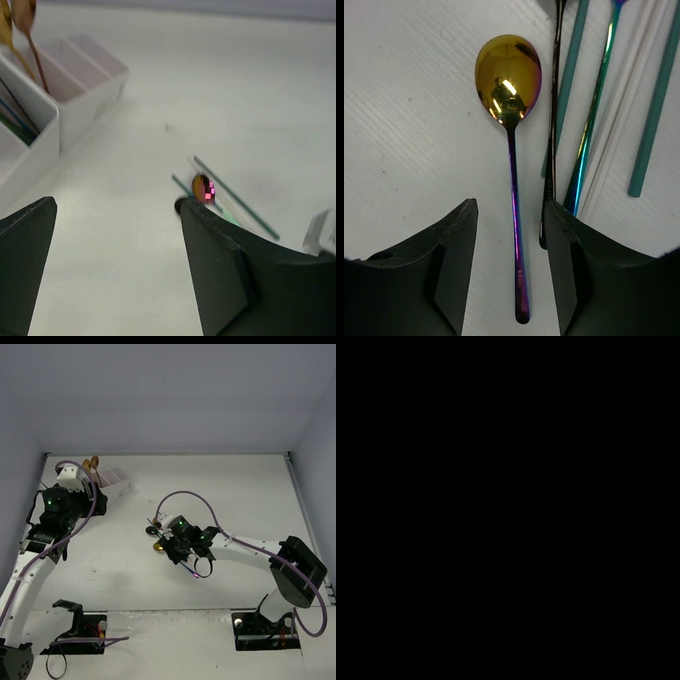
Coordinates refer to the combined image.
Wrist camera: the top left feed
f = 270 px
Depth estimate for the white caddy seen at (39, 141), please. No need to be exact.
0.29 m

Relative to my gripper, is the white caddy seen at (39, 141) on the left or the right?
left

